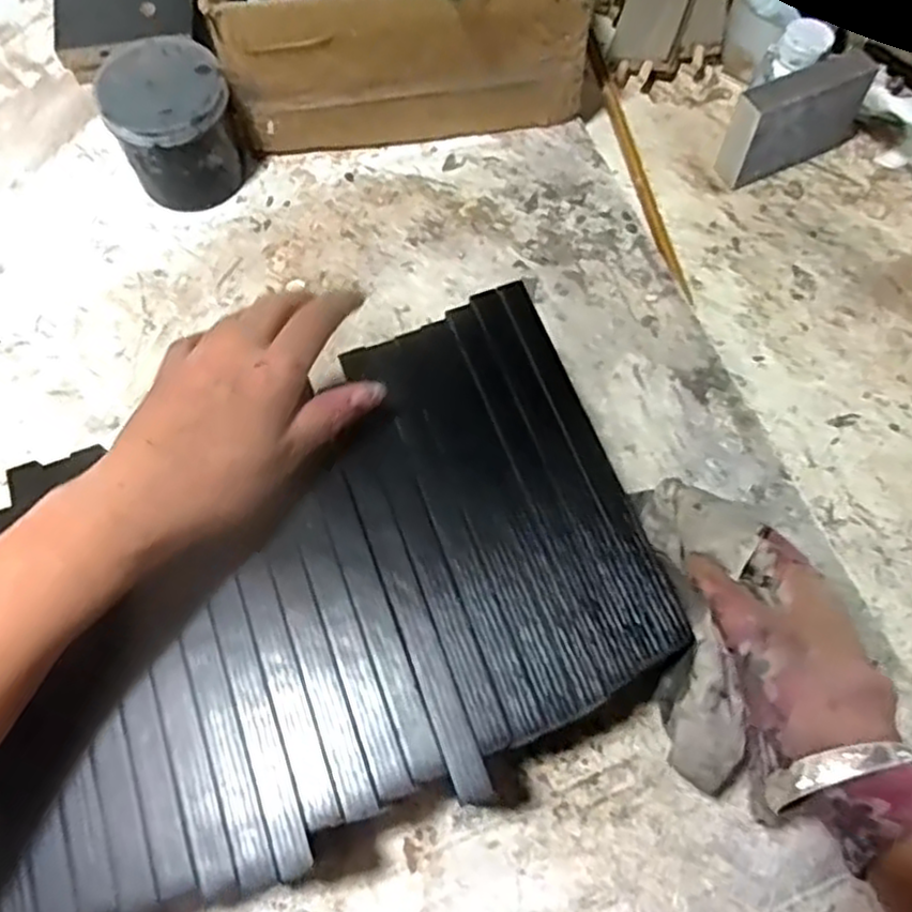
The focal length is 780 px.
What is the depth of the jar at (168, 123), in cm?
53.9
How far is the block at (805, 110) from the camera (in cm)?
56.8
